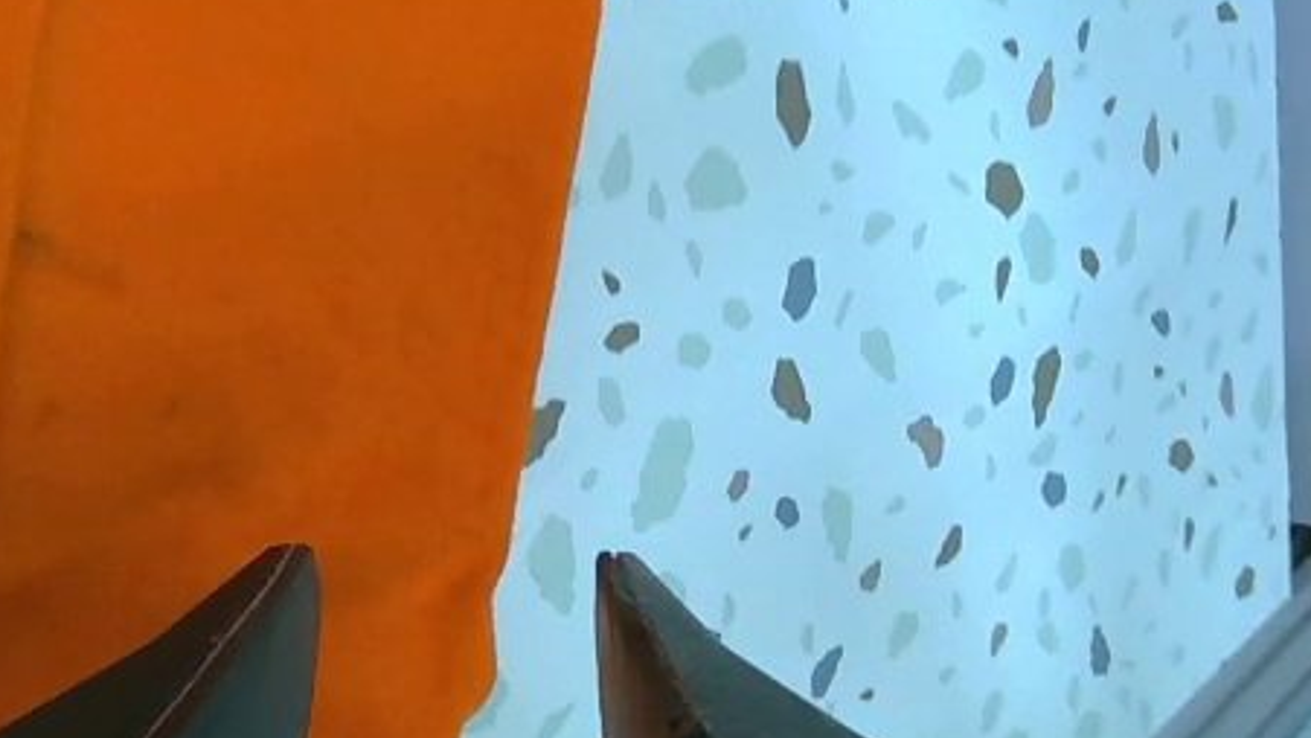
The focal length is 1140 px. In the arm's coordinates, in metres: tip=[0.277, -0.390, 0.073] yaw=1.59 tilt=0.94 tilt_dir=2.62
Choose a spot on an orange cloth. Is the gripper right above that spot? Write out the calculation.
Orange cloth: at (79, 65)
Spot straight below the gripper: (277, 510)
Gap right in the picture ≈ -0.031 m
Gap up in the picture ≈ 0.071 m
Picture right, in the arm's axes = (cos(yaw), sin(yaw)) = (cos(1.59), sin(1.59)) = (-0.019, 1.000)
Picture up, in the arm's axes = (-sin(yaw), cos(yaw)) = (-1.000, -0.019)
Move = gap right × picture right + gap up × picture up = -0.031 × (-0.019, 1.000) + 0.071 × (-1.000, -0.019) = (-0.070, -0.032) m
Goal = tip + move = (0.277, -0.390) + (-0.070, -0.032) = (0.207, -0.422) m
Distance to move = √((-0.070)² + (-0.032)²) = 0.077 m
Lined up (within 0.02 m)? 0.077 ≥ 0.02, so no
